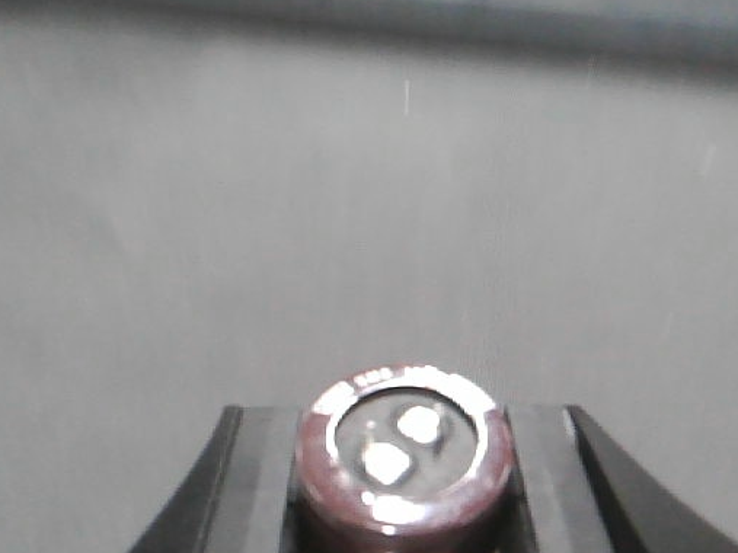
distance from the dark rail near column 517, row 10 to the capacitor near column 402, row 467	31 inches.
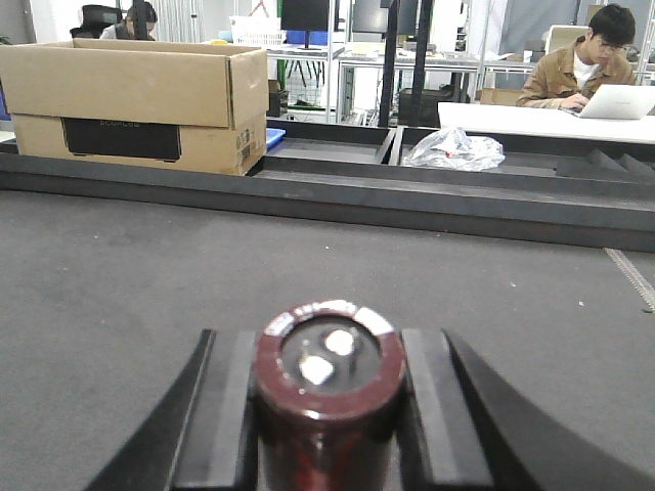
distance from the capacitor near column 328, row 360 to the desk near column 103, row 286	28 inches.
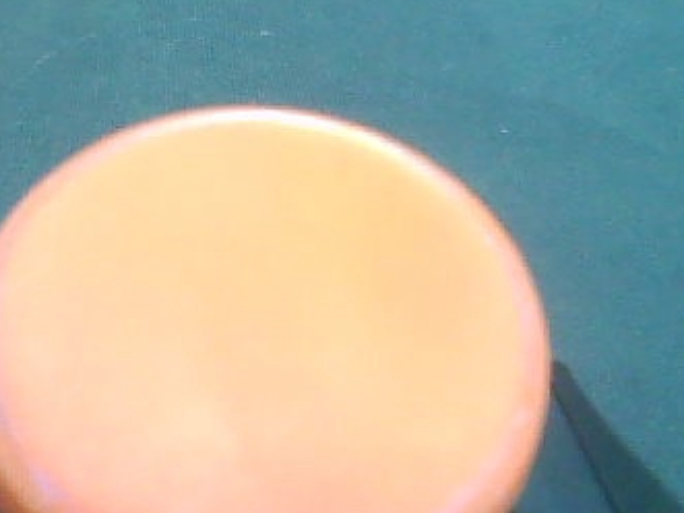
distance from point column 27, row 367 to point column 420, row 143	20 inches.
